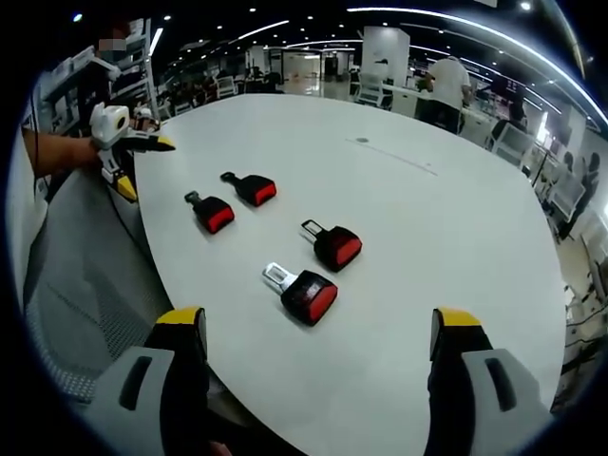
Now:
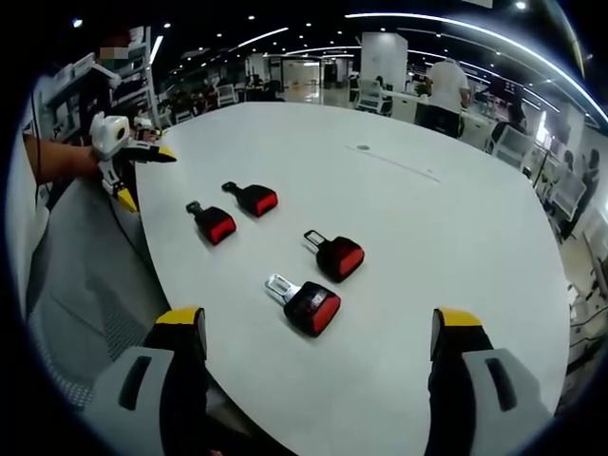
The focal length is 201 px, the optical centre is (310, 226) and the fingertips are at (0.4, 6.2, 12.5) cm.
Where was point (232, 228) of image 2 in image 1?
[230, 217]
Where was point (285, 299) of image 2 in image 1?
[282, 288]
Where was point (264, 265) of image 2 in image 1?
[262, 254]
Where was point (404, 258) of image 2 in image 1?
[401, 250]
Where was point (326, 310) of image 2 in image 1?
[322, 299]
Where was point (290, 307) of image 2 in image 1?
[287, 296]
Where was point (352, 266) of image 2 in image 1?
[350, 256]
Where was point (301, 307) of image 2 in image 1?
[298, 296]
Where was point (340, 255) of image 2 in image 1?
[337, 244]
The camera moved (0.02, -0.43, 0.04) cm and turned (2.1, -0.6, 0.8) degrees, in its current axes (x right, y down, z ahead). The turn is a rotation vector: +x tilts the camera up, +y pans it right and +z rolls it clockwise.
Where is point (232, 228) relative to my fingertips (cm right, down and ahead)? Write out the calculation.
Same point in image 1: (230, 217)
Lens distortion: small
Without the rotation = (230, 217) rotated by (-2.1, 0.6, -0.8) degrees = (232, 225)
Parallax in y = 225 − 228 = -3 px, too small to triangulate
Depth ≈ 31.4 cm
Right of the camera ≈ -12.9 cm
Down from the camera ≈ 0.3 cm
From the fingertips = (right, down, depth) − fingertips = (-12.9, 0.3, 31.4) − (0.4, 6.2, 12.5) = (-13.3, -5.9, 18.9) cm
If I closed now, would that point be between the fingertips? no
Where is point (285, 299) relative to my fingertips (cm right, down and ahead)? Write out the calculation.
Same point in image 1: (282, 288)
Lens distortion: small
Without the rotation = (282, 288) rotated by (-2.1, 0.6, -0.8) degrees = (285, 296)
Parallax in y = 296 − 299 = -3 px, too small to triangulate
Depth ≈ 23.5 cm
Right of the camera ≈ -3.1 cm
Down from the camera ≈ 9.0 cm
From the fingertips = (right, down, depth) − fingertips = (-3.1, 9.0, 23.5) − (0.4, 6.2, 12.5) = (-3.5, 2.8, 11.0) cm
If I closed now, would that point be between the fingertips? no
